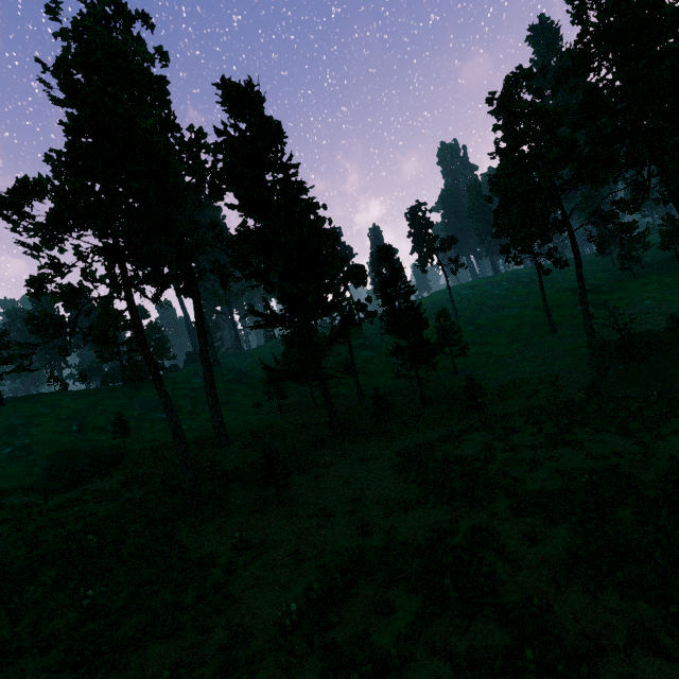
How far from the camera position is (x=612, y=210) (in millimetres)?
33031

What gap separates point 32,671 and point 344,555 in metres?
10.1

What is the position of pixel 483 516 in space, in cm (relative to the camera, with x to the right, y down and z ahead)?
(601, 739, 1420)

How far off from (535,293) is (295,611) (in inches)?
2866

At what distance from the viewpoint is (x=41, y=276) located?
17922mm

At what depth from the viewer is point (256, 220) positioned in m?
26.8

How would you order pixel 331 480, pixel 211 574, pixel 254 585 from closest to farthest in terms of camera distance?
pixel 254 585 < pixel 211 574 < pixel 331 480

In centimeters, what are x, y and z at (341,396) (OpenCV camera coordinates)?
(21, 738, 4416)

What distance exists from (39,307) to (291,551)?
94182 millimetres

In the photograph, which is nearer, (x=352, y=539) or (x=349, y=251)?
(x=352, y=539)

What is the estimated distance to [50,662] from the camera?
34.4 feet

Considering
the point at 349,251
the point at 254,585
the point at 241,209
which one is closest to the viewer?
the point at 254,585

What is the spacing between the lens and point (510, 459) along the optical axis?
717 inches

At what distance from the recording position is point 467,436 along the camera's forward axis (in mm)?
24234

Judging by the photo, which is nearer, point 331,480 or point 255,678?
point 255,678

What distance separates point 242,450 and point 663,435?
1095 inches

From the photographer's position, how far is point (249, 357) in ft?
242

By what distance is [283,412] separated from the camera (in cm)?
4316

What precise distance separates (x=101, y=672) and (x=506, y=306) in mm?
72406

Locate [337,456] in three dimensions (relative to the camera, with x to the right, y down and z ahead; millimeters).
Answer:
(-121, 8940, 25891)

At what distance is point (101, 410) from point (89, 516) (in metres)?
28.4

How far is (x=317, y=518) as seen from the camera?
17.0 m

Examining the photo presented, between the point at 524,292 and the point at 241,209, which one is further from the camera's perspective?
the point at 524,292
